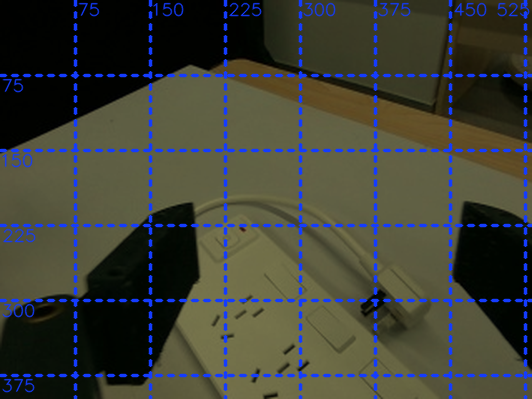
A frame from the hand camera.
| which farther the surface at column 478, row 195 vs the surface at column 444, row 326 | surface at column 478, row 195 |
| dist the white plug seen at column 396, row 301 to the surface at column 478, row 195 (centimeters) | 16 |
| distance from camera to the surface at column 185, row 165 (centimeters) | 40 |
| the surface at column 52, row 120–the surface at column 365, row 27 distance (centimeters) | 118 |
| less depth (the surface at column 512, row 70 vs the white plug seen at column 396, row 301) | white plug seen at column 396, row 301 |
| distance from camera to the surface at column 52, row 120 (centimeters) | 111 |
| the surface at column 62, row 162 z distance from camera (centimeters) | 43 |
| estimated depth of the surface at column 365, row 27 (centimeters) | 144 |
